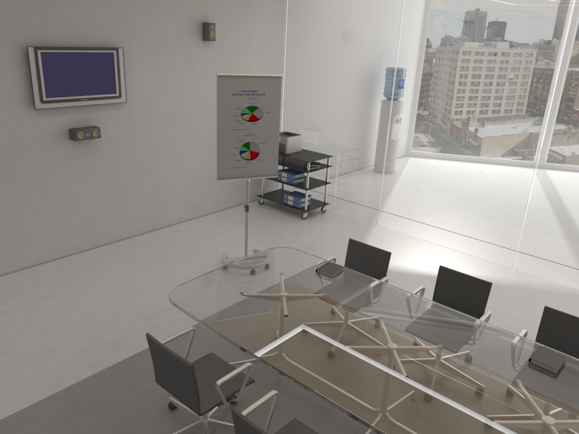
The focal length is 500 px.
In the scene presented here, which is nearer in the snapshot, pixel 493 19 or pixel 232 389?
pixel 232 389

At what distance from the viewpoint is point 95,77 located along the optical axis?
530 centimetres

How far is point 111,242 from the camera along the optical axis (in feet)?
19.9

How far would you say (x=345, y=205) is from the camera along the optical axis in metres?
7.35

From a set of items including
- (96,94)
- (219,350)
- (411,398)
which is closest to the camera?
(411,398)

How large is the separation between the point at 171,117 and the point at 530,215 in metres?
4.40

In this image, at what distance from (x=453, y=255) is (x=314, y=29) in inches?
142

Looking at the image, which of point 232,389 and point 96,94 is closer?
point 232,389

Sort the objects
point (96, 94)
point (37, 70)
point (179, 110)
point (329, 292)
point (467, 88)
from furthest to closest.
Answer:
point (179, 110)
point (467, 88)
point (96, 94)
point (37, 70)
point (329, 292)

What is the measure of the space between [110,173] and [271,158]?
6.37ft

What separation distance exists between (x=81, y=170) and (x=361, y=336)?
12.6 ft

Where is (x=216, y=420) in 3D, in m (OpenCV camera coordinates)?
(-0.47, 1.31, 3.24)

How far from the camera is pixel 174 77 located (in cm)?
610

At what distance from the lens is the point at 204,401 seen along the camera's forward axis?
297 centimetres

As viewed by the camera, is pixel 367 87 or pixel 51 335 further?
pixel 367 87

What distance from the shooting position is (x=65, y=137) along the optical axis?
17.3 ft

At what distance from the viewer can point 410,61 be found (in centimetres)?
617

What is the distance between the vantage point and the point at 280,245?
6.24 metres

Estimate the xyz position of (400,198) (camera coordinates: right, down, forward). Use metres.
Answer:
(1.49, -0.25, 6.72)

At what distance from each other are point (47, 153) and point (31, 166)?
209mm

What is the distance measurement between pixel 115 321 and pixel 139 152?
231 cm

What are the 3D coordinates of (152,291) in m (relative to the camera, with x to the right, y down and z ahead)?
(-1.37, 0.74, 5.01)

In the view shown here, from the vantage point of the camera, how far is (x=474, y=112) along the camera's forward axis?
581cm
